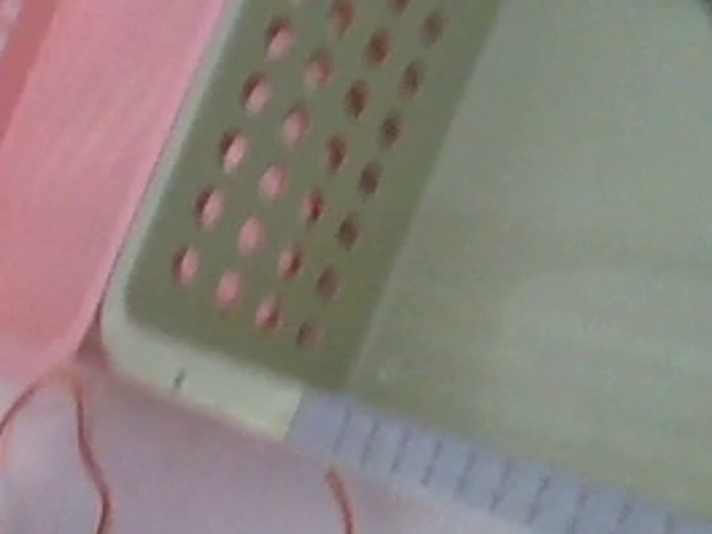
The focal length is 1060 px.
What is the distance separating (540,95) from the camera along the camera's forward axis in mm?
293

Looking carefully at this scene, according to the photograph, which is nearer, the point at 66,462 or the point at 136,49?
the point at 66,462

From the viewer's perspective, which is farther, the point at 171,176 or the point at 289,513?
the point at 289,513

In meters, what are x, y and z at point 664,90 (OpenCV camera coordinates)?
(0.071, -0.041, 0.274)

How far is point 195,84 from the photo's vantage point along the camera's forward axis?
24.6 centimetres

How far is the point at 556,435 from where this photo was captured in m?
0.252

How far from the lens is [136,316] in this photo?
0.763 feet

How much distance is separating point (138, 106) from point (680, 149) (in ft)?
0.658

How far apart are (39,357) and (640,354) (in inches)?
5.35

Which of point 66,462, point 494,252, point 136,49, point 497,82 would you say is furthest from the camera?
point 136,49

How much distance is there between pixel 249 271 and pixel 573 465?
0.087 m

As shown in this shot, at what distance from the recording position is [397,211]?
0.294m

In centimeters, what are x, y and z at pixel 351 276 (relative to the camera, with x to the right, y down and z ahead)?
(-0.2, 0.3, 28.5)

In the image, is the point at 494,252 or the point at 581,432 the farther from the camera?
the point at 494,252

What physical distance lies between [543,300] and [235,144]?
0.083m

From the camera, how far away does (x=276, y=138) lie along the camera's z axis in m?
0.259

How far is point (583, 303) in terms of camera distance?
262 millimetres

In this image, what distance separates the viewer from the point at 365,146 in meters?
0.283

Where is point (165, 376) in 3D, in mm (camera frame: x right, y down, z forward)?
(-39, 22, 214)

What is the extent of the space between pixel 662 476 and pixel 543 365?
0.039 m

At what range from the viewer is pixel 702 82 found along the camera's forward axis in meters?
0.270

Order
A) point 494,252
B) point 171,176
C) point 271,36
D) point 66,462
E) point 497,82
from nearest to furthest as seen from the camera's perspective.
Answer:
point 171,176
point 271,36
point 494,252
point 497,82
point 66,462

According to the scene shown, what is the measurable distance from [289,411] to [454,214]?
11.3 cm
